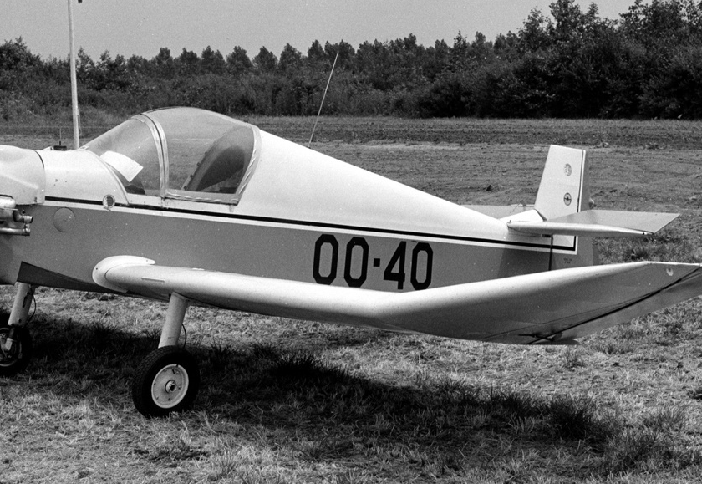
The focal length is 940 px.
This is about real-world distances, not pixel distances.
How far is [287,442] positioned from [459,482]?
102cm

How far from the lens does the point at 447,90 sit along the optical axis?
41527 millimetres

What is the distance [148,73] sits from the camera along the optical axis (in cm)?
6123

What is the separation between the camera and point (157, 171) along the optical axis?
5870 mm

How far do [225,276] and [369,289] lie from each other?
104cm

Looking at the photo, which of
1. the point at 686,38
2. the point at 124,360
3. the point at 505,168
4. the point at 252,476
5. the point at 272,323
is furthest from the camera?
the point at 686,38

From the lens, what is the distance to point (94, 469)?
4.68 meters

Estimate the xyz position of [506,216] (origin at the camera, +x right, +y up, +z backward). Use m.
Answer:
(1.19, 0.20, -7.31)

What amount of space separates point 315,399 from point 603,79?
35.9 m

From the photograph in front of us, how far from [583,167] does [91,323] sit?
13.6ft

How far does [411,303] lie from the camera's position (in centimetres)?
475

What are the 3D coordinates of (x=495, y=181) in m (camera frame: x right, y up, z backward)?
(2.36, 0.99, -15.55)

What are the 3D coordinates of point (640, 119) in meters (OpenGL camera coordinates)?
(10.67, 4.54, -35.03)

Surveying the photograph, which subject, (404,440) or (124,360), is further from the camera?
(124,360)

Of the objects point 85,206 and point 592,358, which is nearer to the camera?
point 85,206

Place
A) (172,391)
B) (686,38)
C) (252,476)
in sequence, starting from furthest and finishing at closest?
(686,38)
(172,391)
(252,476)

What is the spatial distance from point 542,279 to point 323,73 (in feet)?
147

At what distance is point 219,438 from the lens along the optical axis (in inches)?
201

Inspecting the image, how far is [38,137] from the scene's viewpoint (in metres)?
27.1

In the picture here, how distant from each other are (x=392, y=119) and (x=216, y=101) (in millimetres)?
9027

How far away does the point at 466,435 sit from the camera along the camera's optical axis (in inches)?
207

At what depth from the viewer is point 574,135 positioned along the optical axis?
2441cm

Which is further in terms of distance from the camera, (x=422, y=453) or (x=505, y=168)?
(x=505, y=168)
